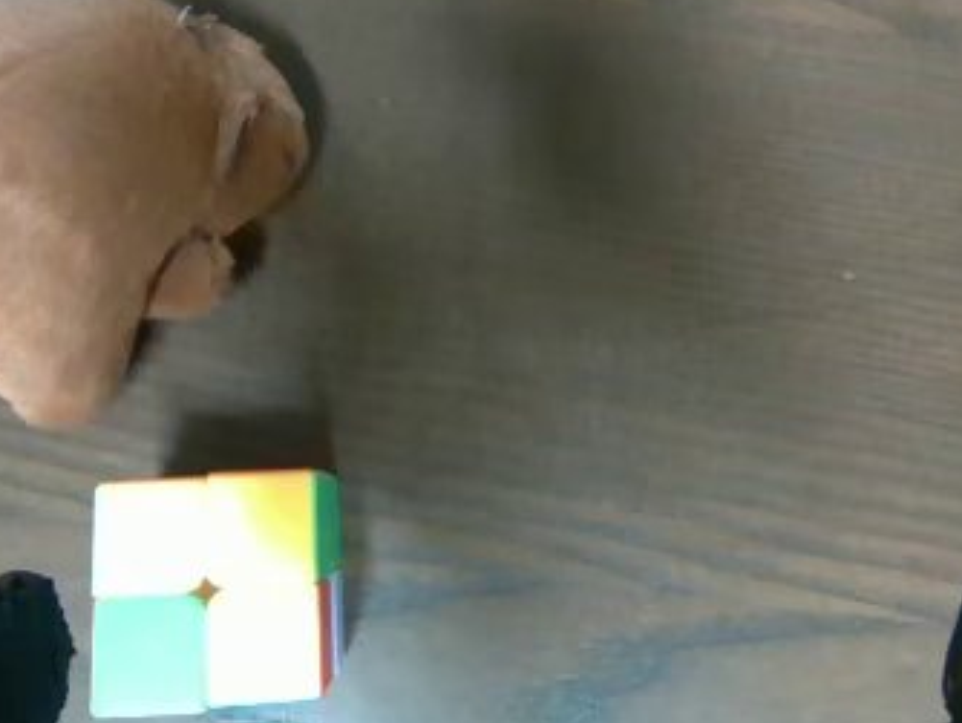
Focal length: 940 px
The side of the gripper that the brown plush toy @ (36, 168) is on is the left.
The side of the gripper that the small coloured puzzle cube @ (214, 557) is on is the left.
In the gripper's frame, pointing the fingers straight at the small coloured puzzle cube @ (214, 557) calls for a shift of 61 millimeters to the left and 69 millimeters down.
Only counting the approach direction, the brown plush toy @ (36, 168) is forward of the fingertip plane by 111 millimeters.
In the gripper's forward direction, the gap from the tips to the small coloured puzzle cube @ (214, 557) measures 88 millimeters.
